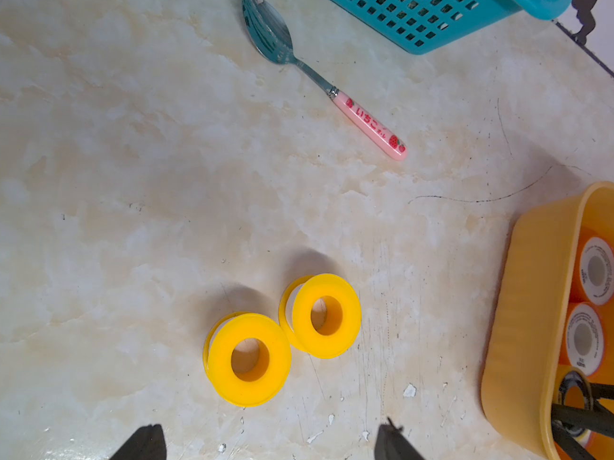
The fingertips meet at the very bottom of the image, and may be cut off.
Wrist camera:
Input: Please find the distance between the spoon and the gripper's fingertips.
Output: ~258 mm
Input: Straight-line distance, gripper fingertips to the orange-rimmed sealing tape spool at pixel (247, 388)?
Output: ~113 mm
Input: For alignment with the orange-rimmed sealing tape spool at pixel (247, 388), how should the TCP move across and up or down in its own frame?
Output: left: 9 mm and down: 71 mm
